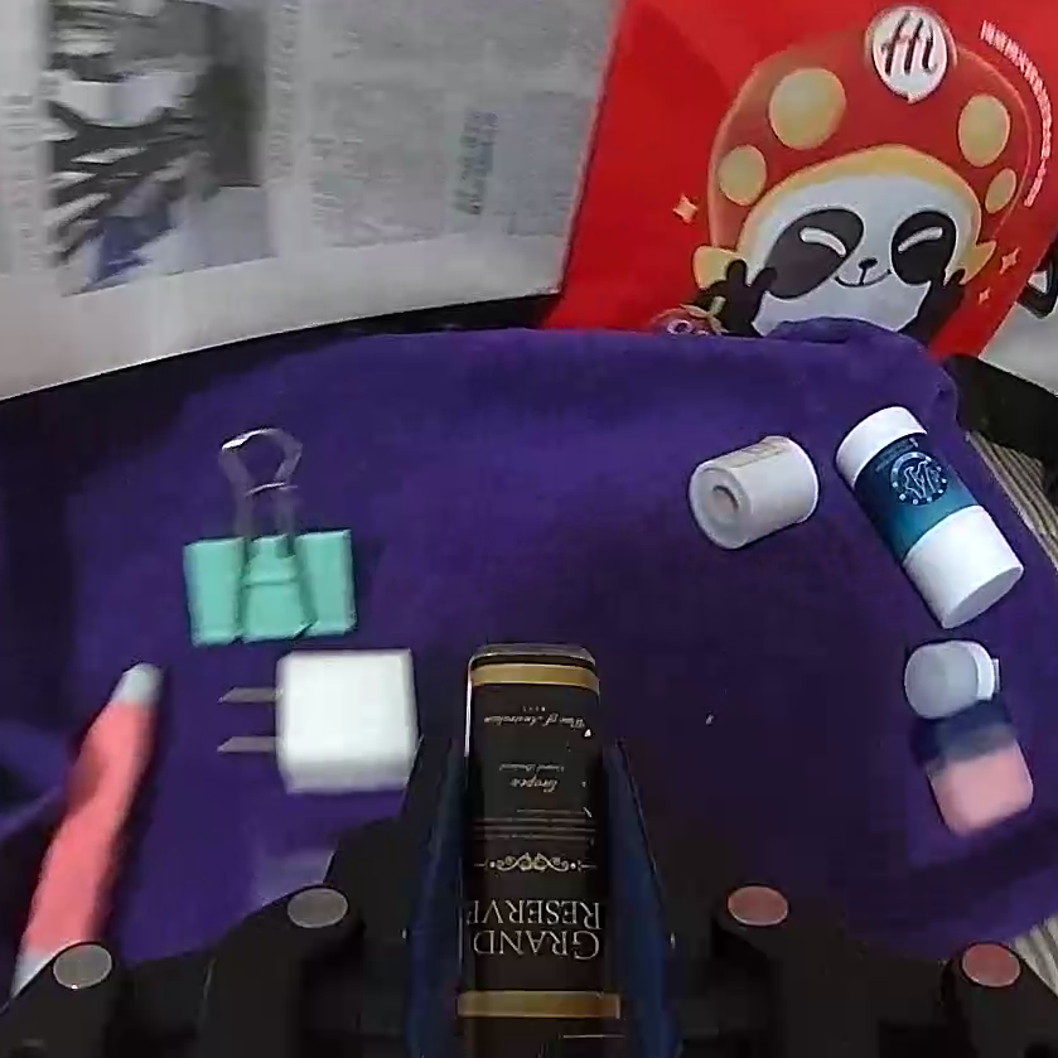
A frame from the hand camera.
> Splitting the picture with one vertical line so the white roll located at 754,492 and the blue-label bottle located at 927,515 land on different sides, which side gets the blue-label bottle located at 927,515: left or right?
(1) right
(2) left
1
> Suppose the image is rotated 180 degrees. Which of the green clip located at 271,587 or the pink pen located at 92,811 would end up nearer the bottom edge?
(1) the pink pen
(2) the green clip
2
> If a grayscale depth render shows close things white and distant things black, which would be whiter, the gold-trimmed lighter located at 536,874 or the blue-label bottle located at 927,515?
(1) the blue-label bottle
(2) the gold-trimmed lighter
2
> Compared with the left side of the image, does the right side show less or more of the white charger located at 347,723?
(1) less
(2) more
1
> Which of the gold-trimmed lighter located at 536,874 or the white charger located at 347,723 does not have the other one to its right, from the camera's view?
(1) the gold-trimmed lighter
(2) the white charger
1
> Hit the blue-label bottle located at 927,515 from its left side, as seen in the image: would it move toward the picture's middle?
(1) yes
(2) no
2
